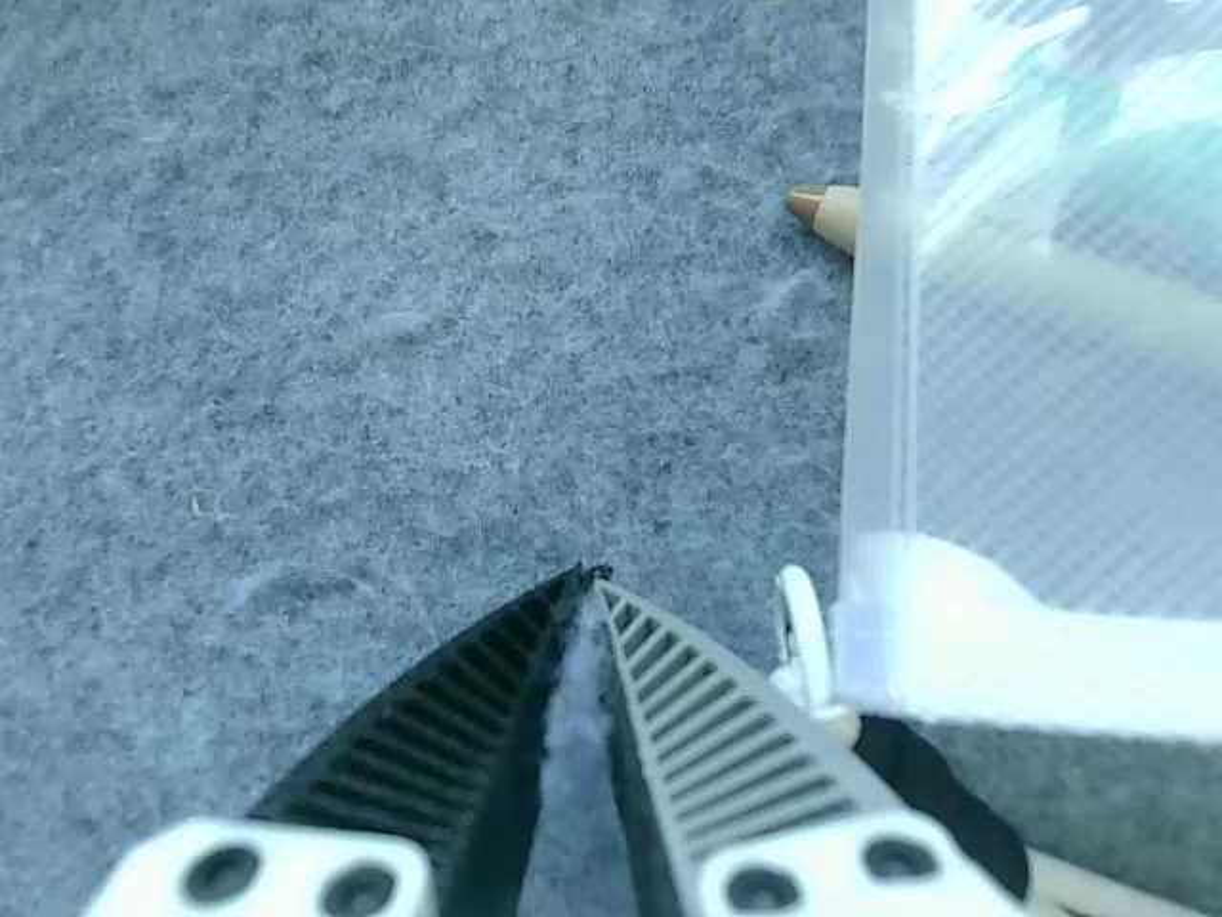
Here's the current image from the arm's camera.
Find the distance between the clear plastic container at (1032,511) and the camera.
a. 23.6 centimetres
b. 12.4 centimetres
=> b
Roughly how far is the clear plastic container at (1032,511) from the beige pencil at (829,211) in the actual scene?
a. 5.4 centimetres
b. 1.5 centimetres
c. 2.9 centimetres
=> a
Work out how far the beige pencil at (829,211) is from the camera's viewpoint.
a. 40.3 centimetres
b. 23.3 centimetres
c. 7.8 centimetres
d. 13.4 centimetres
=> d
